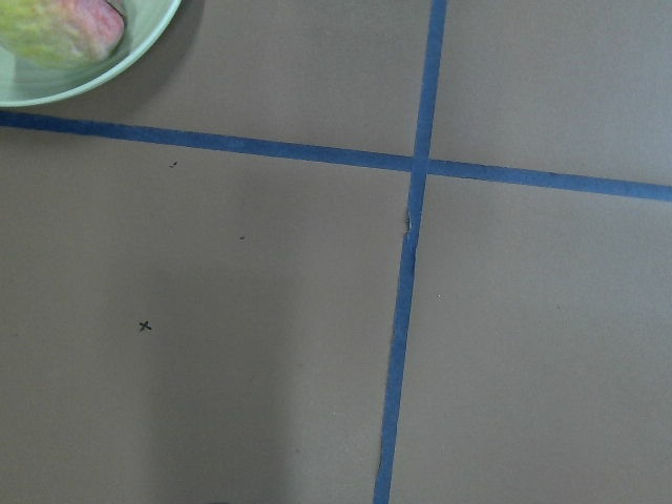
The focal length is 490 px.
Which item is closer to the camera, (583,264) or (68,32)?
(68,32)

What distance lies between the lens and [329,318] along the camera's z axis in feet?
1.045

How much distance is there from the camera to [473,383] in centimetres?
32.0

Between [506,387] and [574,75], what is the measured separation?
211mm

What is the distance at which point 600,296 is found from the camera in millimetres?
320

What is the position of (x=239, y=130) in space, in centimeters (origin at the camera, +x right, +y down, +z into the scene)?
(-6.3, -7.8, 31.7)

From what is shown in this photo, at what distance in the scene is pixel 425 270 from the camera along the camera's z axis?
0.319 meters

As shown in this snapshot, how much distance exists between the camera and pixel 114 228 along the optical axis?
316 millimetres

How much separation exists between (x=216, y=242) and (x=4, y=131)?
155 millimetres

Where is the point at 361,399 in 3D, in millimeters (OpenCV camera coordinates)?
(16, 98, 319)

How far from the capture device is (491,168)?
0.318 meters

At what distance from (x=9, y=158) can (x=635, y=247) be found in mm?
414

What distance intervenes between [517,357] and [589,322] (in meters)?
0.053

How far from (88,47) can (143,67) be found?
4.6cm

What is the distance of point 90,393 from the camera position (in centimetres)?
31.7

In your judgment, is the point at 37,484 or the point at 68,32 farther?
the point at 37,484

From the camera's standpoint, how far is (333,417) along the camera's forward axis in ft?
1.047

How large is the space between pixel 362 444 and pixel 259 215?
16.5cm

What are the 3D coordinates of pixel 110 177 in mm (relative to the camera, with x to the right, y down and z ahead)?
(-147, -47, 316)

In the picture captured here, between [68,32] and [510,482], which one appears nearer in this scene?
[68,32]

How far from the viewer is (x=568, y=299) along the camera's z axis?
1.050 ft
